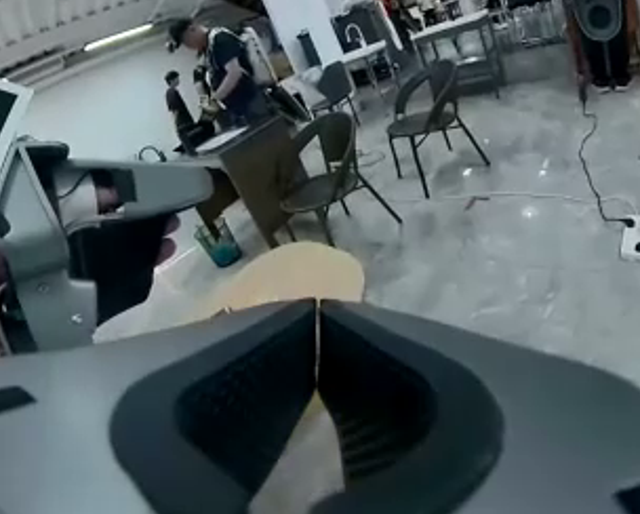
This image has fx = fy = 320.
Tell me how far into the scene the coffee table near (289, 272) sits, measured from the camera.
The z-distance from the camera to the coffee table near (289, 272) is 3.3 feet.

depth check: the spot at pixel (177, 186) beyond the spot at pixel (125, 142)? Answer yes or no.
No.

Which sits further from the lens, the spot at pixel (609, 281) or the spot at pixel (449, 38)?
In terms of distance to the camera, between the spot at pixel (449, 38) and the spot at pixel (609, 281) the larger belongs to the spot at pixel (449, 38).

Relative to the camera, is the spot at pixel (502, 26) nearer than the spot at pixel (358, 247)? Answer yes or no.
No.

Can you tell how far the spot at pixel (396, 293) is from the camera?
The spot at pixel (396, 293) sits 4.6 feet from the camera.

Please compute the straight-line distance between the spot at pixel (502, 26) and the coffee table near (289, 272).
Measured in 3D, the distance from the spot at pixel (502, 26) to the coffee table near (289, 272) is 11.1 feet.

